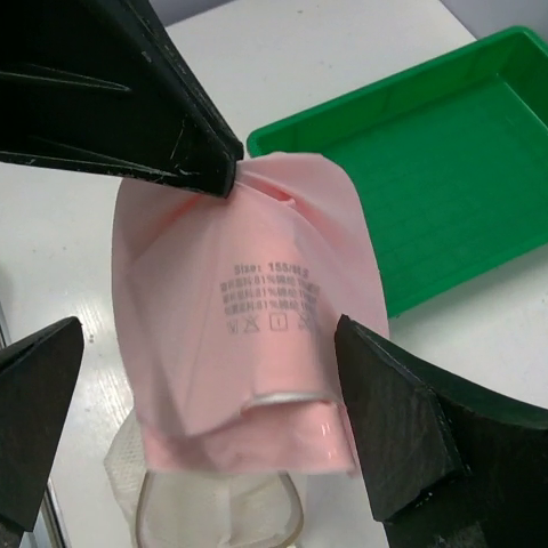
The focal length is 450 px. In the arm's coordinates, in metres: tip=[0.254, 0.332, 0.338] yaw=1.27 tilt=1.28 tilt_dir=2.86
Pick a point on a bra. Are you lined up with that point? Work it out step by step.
Bra: at (214, 520)
Where the gripper would land if lowered vertically: (206, 327)
Offset right in the picture ≈ -0.028 m
Offset up in the picture ≈ -0.092 m
Picture right, in the arm's axes = (cos(yaw), sin(yaw)) = (cos(1.27), sin(1.27)) = (0.296, 0.955)
Picture up, in the arm's axes = (-sin(yaw), cos(yaw)) = (-0.955, 0.296)
Move = offset right × picture right + offset up × picture up = -0.028 × (0.296, 0.955) + (-0.092) × (-0.955, 0.296) = (0.080, -0.054) m
Target = tip + move = (0.254, 0.332) + (0.080, -0.054) = (0.334, 0.278) m
Distance to move = √(0.080² + (-0.054)²) = 0.097 m
Lined up (within 0.02 m)? 0.097 ≥ 0.02, so no
